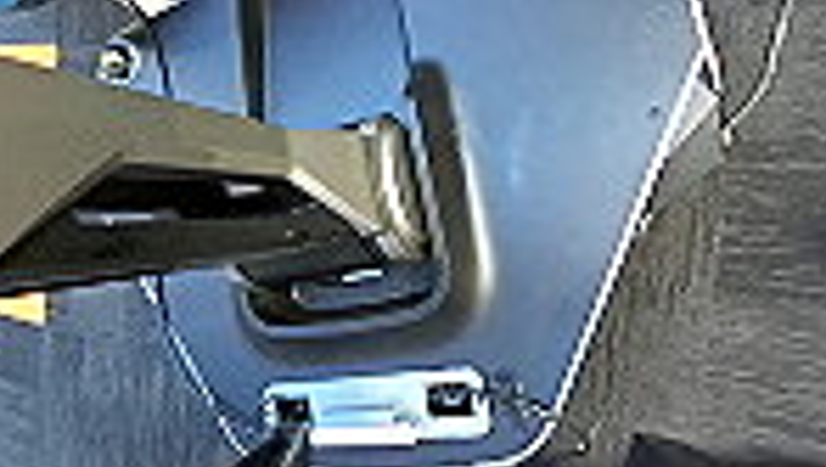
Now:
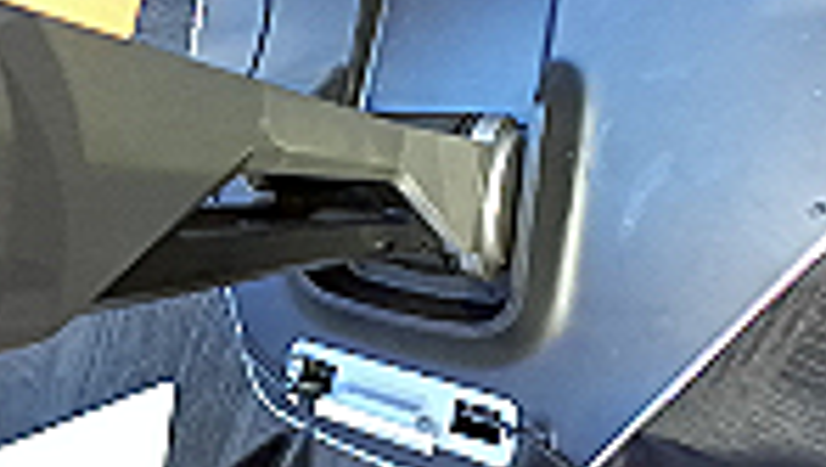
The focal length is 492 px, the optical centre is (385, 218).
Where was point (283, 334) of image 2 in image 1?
[252, 386]
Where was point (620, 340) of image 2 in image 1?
[543, 276]
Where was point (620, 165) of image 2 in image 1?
[494, 129]
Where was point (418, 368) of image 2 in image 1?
[382, 370]
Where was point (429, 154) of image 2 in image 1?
[313, 150]
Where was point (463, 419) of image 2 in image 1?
[435, 402]
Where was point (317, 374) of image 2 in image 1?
[295, 410]
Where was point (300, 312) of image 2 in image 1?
[262, 357]
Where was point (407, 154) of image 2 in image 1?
[293, 150]
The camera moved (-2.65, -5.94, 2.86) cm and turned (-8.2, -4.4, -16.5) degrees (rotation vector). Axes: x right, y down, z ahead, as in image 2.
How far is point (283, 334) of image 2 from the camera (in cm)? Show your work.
In image 1: (252, 386)
Lens distortion: small
Corrected for the turn = (252, 386) rotated by (8.2, 4.4, 16.5) degrees = (265, 272)
Disparity in y = 272 - 334 = -62 px
Pixels from centre = 272 - 218 = 54 px
Depth = (focal length × move down - pixels from centre × move ahead) / disparity = (492 × (-5.94) - 54 × 2.86) / (-62) = (-2922.48 - 154.44) / (-62) = -3076.92 / (-62) = 49.6 cm
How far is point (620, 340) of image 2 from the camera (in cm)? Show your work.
In image 1: (543, 276)
Lens distortion: small
Corrected for the turn = (543, 276) rotated by (8.2, 4.4, 16.5) degrees = (569, 255)
Disparity in y = 255 - 340 = -85 px
Pixels from centre = 255 - 218 = 37 px
Depth = (focal length × move down - pixels from centre × move ahead) / disparity = (492 × (-5.94) - 37 × 2.86) / (-85) = (-2922.48 - 105.82) / (-85) = -3028.3 / (-85) = 35.6 cm
